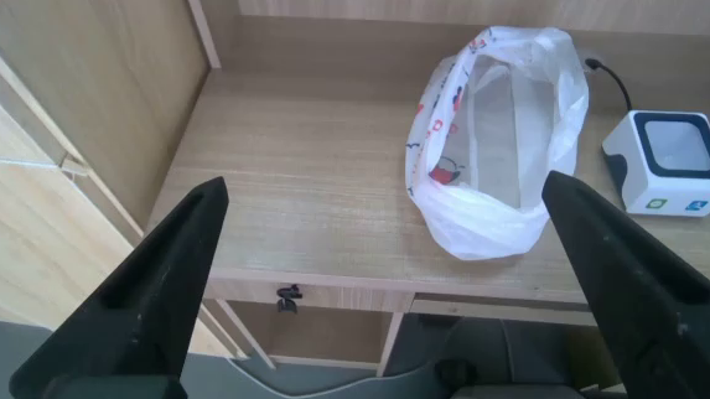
Question: Does the spot at <11, 167> sit beyond the 25 cm mark from the camera?
Answer: yes

Question: How far into the scene is the spot at <657, 191>, counting from the camera? Round it. Tell me briefly.
Answer: Maybe 45 cm.

Question: how far apart the spot at <657, 191> and the spot at <11, 167>
Round it. Answer in a sentence.
Answer: It comes to 65 cm.

Question: If I'm looking through this camera, how far away is the spot at <120, 328>? Round it. Tell me briefly.
Answer: Depth: 7 cm.

Question: how far apart the spot at <36, 196> and the spot at <398, 144>
Round it. Tell me briefly.
Answer: Roughly 40 cm.

